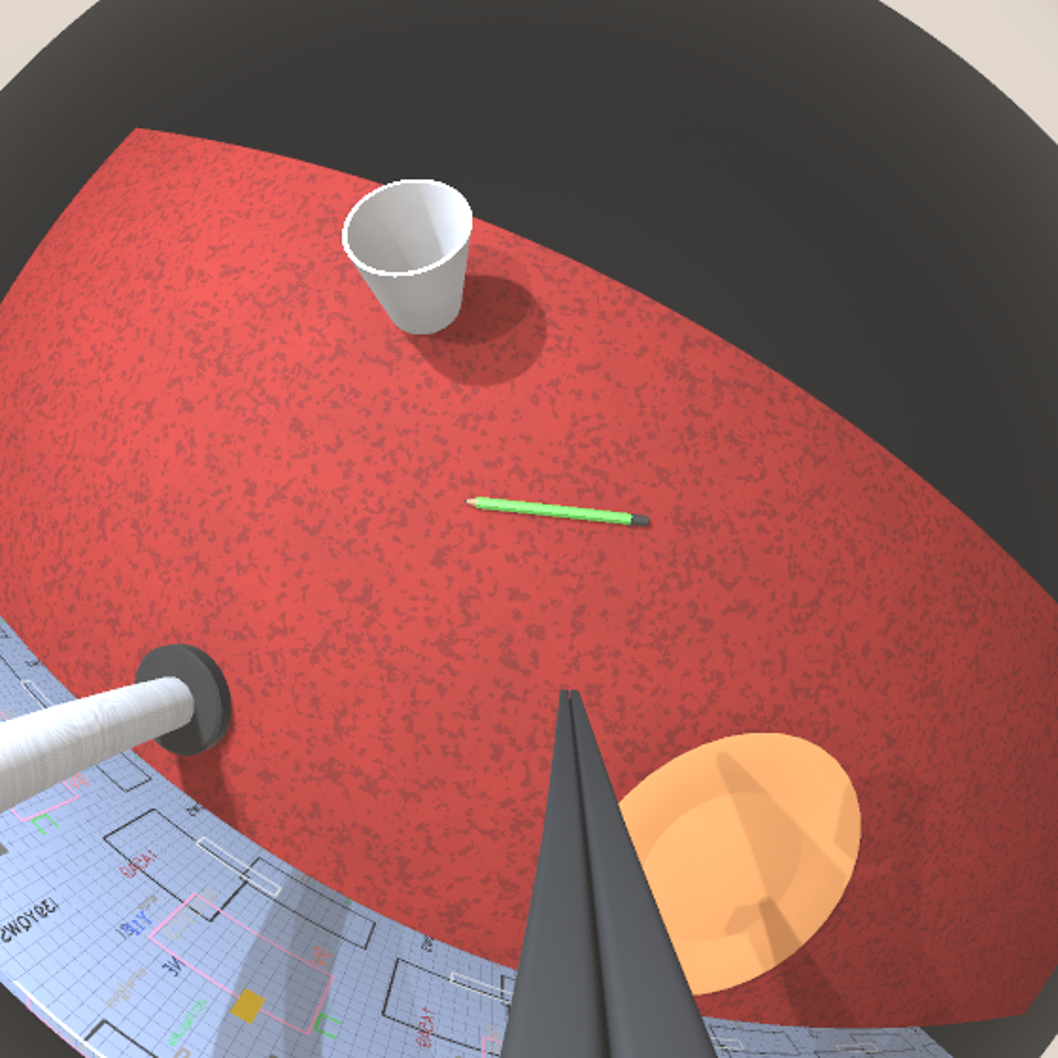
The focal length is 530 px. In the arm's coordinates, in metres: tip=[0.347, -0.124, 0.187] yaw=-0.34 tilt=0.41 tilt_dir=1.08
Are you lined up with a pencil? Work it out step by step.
Pencil: pixel (558, 511)
Going straight down, the gripper lands at: (524, 633)
Error right in the image ≈ 0.021 m
Error up in the image ≈ 0.089 m
Image right, in the arm's axes = (cos(yaw), sin(yaw)) = (cos(-0.34), sin(-0.34)) = (0.943, -0.333)
Image up, in the arm's axes = (-sin(yaw), cos(yaw)) = (0.333, 0.943)
Move = error right × image right + error up × image up = 0.021 × (0.943, -0.333) + 0.089 × (0.333, 0.943) = (0.049, 0.077) m
New position = tip + move = (0.347, -0.124) + (0.049, 0.077) = (0.396, -0.047) m
Distance to move = √(0.049² + 0.077²) = 0.091 m
Lined up (within 0.02 m)? 0.091 ≥ 0.02, so no
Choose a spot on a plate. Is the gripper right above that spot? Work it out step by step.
Plate: pixel (745, 851)
Going straight down, the gripper lands at: (524, 633)
Error right in the image ≈ 0.188 m
Error up in the image ≈ -0.188 m
Image right, in the arm's axes = (cos(yaw), sin(yaw)) = (cos(-0.34), sin(-0.34)) = (0.943, -0.333)
Image up, in the arm's axes = (-sin(yaw), cos(yaw)) = (0.333, 0.943)
Move = error right × image right + error up × image up = 0.188 × (0.943, -0.333) + (-0.188) × (0.333, 0.943) = (0.115, -0.240) m
New position = tip + move = (0.347, -0.124) + (0.115, -0.240) = (0.462, -0.364) m
Distance to move = √(0.115² + (-0.240)²) = 0.266 m
Lined up (within 0.02 m)? 0.266 ≥ 0.02, so no
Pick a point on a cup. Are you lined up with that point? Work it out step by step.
Cup: pixel (407, 242)
Going straight down, the gripper lands at: (524, 633)
Error right in the image ≈ -0.103 m
Error up in the image ≈ 0.292 m
Image right, in the arm's axes = (cos(yaw), sin(yaw)) = (cos(-0.34), sin(-0.34)) = (0.943, -0.333)
Image up, in the arm's axes = (-sin(yaw), cos(yaw)) = (0.333, 0.943)
Move = error right × image right + error up × image up = -0.103 × (0.943, -0.333) + 0.292 × (0.333, 0.943) = (0.000, 0.310) m
New position = tip + move = (0.347, -0.124) + (0.000, 0.310) = (0.347, 0.186) m
Distance to move = √(0.000² + 0.310²) = 0.310 m
Lined up (within 0.02 m)? 0.310 ≥ 0.02, so no
